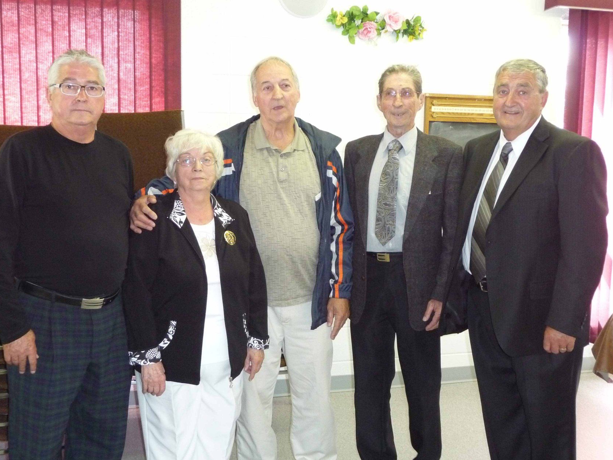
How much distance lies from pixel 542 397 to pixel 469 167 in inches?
35.3

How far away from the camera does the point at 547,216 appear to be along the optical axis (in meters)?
1.81

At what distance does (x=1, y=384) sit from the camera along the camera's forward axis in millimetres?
2149

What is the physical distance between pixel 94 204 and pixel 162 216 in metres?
0.22

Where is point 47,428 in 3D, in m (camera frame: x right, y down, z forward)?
(-0.82, 0.63, 1.70)

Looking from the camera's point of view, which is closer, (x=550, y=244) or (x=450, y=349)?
(x=550, y=244)

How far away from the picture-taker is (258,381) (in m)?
2.09

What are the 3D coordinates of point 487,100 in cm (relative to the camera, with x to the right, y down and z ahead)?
(123, -88, 363)

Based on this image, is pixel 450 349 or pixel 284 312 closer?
pixel 284 312

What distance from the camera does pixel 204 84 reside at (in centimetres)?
326

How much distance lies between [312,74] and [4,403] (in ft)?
8.06

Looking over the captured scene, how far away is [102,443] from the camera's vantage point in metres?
1.86

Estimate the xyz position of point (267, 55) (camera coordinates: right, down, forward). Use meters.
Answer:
(-0.25, -1.08, 3.33)

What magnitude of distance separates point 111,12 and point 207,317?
216cm

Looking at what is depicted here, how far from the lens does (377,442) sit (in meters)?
2.26

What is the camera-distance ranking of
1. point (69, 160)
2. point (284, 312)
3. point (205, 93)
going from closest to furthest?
point (69, 160)
point (284, 312)
point (205, 93)

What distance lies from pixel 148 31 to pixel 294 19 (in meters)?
0.88

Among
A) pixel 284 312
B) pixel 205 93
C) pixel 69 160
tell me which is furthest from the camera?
pixel 205 93

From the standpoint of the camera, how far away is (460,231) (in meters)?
2.03

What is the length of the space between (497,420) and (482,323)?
379 millimetres

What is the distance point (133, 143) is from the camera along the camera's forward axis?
2.77m

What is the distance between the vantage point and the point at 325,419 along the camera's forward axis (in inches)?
86.4

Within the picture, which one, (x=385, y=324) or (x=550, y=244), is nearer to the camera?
(x=550, y=244)
